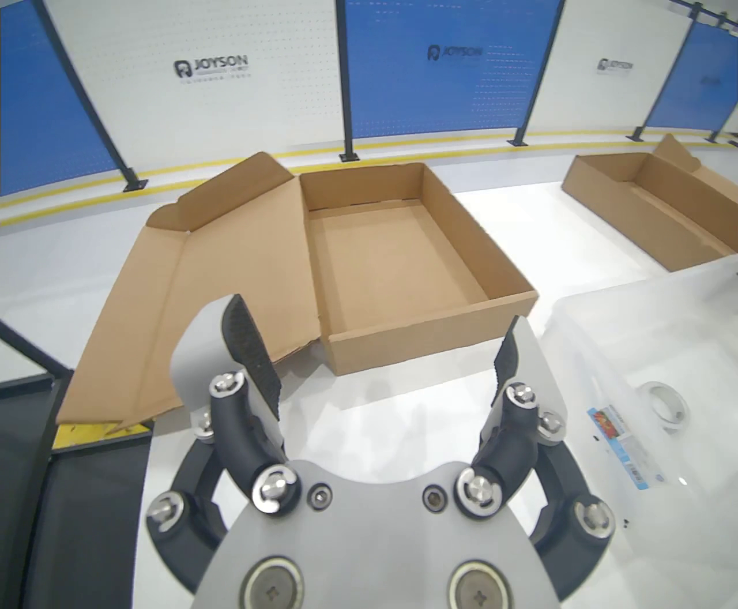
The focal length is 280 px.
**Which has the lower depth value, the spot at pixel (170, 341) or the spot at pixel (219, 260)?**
The spot at pixel (170, 341).

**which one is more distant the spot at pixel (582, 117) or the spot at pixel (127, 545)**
The spot at pixel (582, 117).

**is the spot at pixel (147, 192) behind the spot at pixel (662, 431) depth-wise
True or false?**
True.

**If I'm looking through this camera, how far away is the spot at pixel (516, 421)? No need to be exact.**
8 cm.

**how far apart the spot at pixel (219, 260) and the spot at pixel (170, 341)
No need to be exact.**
12 cm.

